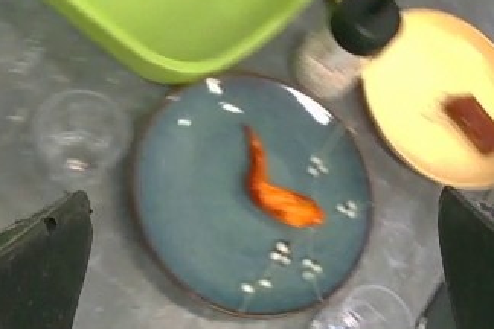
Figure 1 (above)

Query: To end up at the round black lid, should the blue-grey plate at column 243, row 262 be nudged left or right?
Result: right
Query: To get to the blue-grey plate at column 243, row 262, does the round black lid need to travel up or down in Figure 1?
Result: down
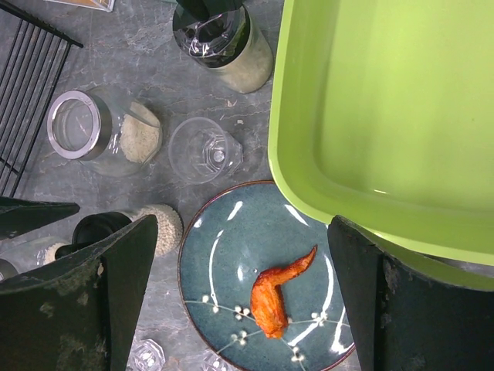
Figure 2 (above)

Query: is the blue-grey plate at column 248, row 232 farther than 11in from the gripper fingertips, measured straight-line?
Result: no
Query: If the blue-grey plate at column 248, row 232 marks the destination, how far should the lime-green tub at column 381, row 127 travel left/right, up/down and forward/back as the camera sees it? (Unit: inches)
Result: 5.3in left, 4.4in down, 1.6in forward
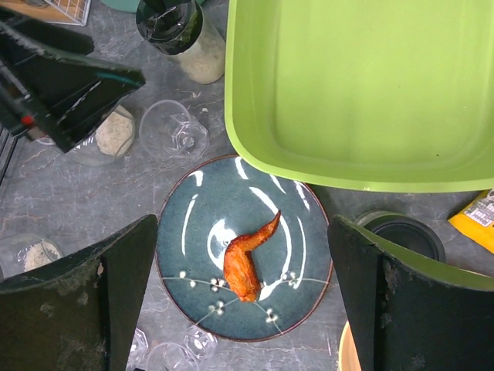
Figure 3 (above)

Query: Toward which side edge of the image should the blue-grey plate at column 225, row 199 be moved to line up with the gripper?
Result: right
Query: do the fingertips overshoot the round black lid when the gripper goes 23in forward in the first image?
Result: yes
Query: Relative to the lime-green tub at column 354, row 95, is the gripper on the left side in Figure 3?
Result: yes
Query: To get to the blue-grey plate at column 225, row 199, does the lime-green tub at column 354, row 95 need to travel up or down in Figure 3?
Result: down
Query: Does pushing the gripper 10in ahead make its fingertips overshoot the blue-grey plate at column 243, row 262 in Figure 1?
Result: yes
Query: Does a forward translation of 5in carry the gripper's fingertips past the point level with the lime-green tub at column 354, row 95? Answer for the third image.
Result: no
